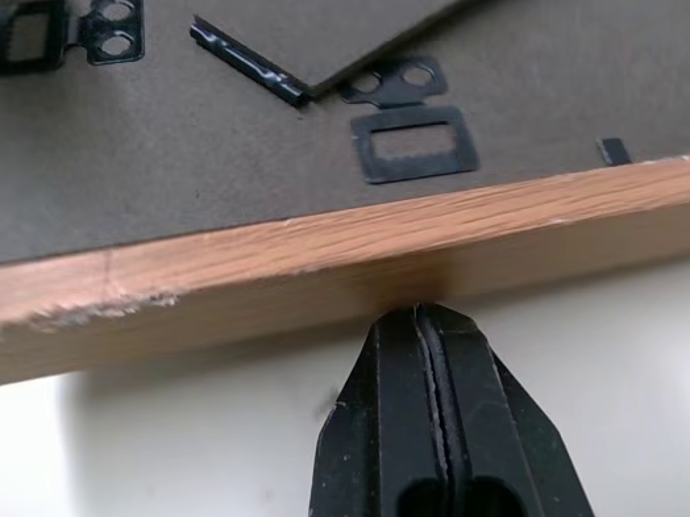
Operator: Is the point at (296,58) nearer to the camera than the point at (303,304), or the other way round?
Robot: The point at (303,304).
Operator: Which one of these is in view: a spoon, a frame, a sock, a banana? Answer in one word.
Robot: Frame
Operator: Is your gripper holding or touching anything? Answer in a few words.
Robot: Not holding anything; its tip is at or near the wooden edge.
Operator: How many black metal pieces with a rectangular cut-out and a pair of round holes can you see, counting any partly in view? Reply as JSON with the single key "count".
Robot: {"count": 2}
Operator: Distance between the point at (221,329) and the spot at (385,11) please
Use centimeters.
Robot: Roughly 7.8cm.
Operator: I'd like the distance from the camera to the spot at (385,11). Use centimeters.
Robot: Roughly 11.4cm.
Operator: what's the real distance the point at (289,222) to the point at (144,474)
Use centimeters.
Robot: Roughly 5.7cm.
